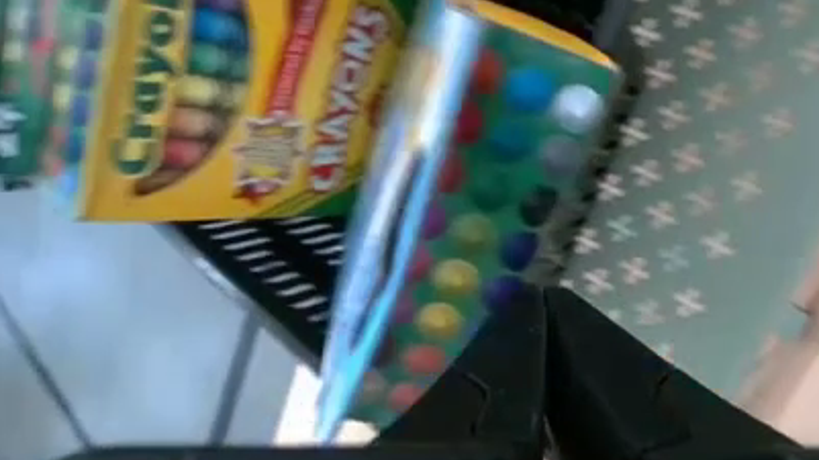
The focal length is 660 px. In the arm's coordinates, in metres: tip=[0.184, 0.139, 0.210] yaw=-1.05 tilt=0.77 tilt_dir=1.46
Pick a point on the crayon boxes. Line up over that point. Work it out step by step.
Crayon boxes: pixel (215, 60)
Going straight down, the gripper lands at: (696, 299)
Error right in the image ≈ -0.072 m
Error up in the image ≈ 0.054 m
Image right, in the arm's axes = (cos(yaw), sin(yaw)) = (cos(-1.05), sin(-1.05)) = (0.498, -0.867)
Image up, in the arm's axes = (-sin(yaw), cos(yaw)) = (0.867, 0.498)
Move = error right · image right + error up · image up = -0.072 · (0.498, -0.867) + 0.054 · (0.867, 0.498) = (0.011, 0.089) m
New position = tip + move = (0.184, 0.139) + (0.011, 0.089) = (0.195, 0.228) m
Length of the move = √(0.011² + 0.089²) = 0.090 m
Already lined up (within 0.02 m)? 0.090 ≥ 0.02, so no
